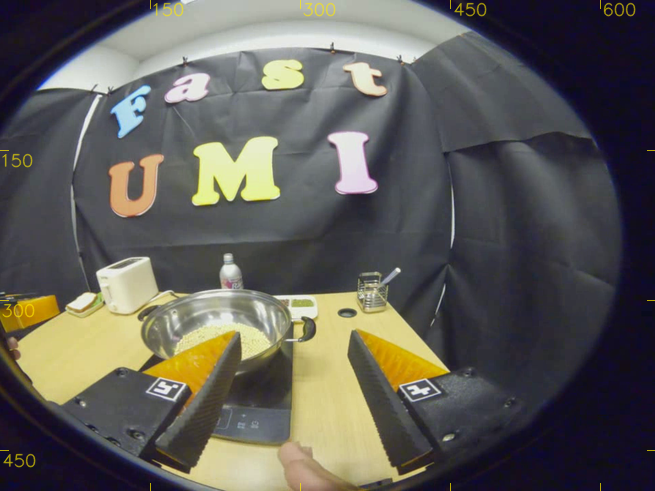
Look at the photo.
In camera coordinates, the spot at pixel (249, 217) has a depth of 81 cm.
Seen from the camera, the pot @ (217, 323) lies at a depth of 40 cm.
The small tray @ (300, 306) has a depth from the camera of 63 cm.
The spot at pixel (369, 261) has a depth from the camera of 88 cm.
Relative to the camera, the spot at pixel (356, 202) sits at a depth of 84 cm.
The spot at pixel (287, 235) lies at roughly 83 cm from the camera.
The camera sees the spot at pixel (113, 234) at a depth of 65 cm.
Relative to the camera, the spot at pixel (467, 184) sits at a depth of 71 cm.
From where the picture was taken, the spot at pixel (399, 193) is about 85 cm away.
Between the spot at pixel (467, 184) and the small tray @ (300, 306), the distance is 81 cm.
